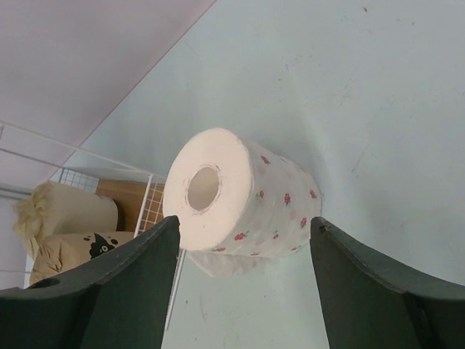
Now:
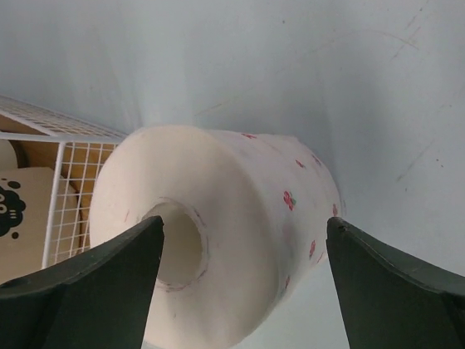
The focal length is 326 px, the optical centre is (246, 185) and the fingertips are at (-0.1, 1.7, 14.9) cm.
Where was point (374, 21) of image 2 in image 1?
[327, 89]
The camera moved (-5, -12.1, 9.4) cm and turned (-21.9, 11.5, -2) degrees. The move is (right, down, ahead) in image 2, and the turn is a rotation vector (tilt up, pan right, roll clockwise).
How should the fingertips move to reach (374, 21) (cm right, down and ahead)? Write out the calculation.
In image 1: (327, 89)
Lens distortion: small
Corrected for the turn = (327, 89) rotated by (21.9, -11.5, 2) degrees = (275, -63)
Disparity in x = 275 - 374 = -99 px
Pixels from centre = 275 - 246 = 29 px
Depth = (focal length * move right - pixels from centre * move ahead) / disparity = (326 * (-5) - 29 * 9.4) / (-99) = (-1630 - 272.6) / (-99) = -1902.6 / (-99) = 19.2 cm
Right of the camera ~ 7.7 cm
Down from the camera ~ -9.8 cm
From the fingertips = (right, down, depth) - fingertips = (7.7, -9.8, 19.2) - (-0.1, 1.7, 14.9) = (7.8, -11.5, 4.3) cm
Between the fingers? no
